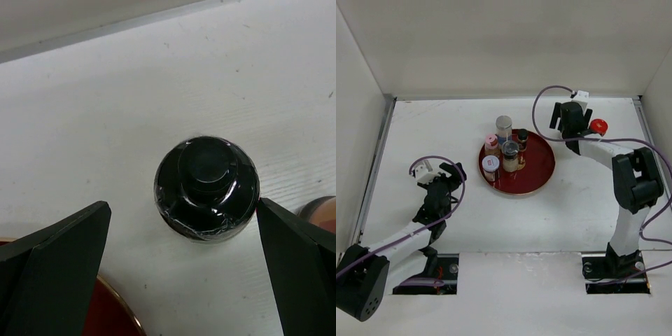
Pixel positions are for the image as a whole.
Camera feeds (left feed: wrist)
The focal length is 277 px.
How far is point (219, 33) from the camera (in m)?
0.301
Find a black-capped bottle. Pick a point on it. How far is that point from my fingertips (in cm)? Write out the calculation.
Where the fingertips would meet: pixel (182, 206), depth ≈ 14.9 cm
Black-capped bottle: pixel (206, 188), depth ≈ 11.7 cm
Forward = object depth − fingertip depth = 11.7 − 14.9 = -3.2 cm
Right of the fingertips ≈ 1.1 cm
Down from the fingertips ≈ -1.2 cm
Straight-line distance = √(forward² + right² + down²) = √((-3.2)² + 1.1² + (-1.2)²) = 3.6 cm
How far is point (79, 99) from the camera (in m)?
0.290
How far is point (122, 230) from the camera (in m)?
0.252
